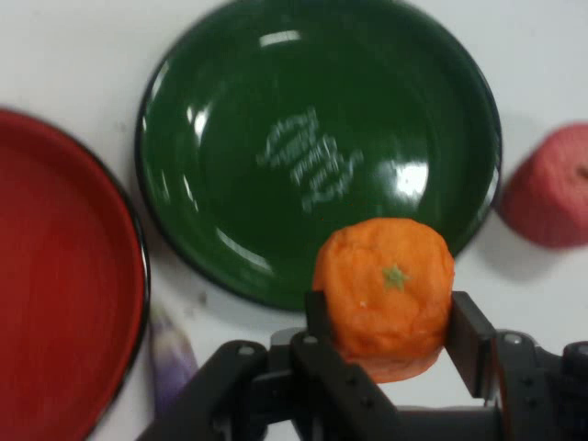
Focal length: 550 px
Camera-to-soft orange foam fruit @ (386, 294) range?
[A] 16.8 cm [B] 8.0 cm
[A] 16.8 cm
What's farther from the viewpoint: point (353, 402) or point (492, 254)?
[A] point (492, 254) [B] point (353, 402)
[A] point (492, 254)
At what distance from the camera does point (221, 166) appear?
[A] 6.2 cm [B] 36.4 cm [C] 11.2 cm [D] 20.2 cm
[B] 36.4 cm
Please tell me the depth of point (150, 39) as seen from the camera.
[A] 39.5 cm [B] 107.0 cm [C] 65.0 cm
[A] 39.5 cm
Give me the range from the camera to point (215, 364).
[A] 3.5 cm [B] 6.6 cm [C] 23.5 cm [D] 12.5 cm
[D] 12.5 cm
